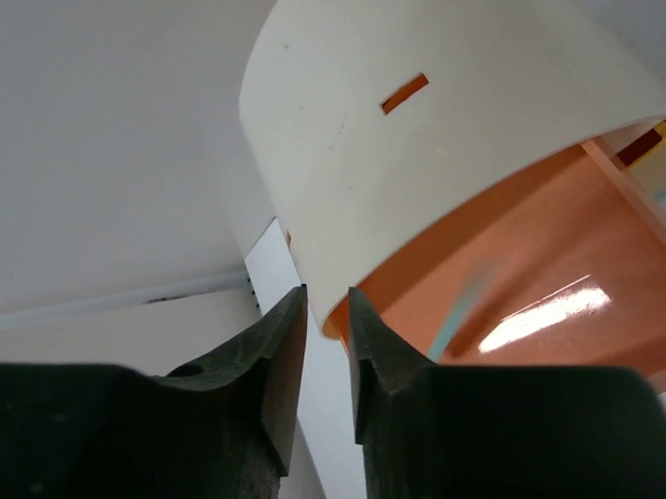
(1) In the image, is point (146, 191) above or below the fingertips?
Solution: Above
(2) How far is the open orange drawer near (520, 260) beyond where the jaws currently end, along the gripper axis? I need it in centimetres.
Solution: 4.2 centimetres
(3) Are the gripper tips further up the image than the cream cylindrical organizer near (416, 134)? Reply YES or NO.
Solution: NO
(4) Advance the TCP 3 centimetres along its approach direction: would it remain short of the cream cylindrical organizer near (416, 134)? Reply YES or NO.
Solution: YES
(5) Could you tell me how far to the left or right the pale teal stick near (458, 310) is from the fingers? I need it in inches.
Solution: Right by 2.8 inches
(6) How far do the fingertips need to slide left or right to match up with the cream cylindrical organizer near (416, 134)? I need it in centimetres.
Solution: Right by 3.6 centimetres
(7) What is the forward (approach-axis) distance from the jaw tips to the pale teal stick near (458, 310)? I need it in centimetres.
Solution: 3.9 centimetres
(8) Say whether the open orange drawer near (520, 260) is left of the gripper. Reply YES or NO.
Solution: NO
